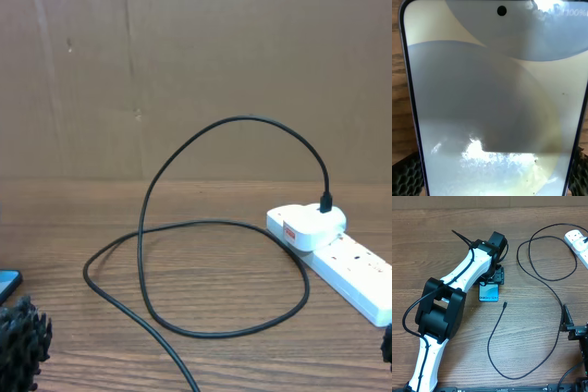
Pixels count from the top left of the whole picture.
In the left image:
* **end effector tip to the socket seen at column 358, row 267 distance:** 309 mm.
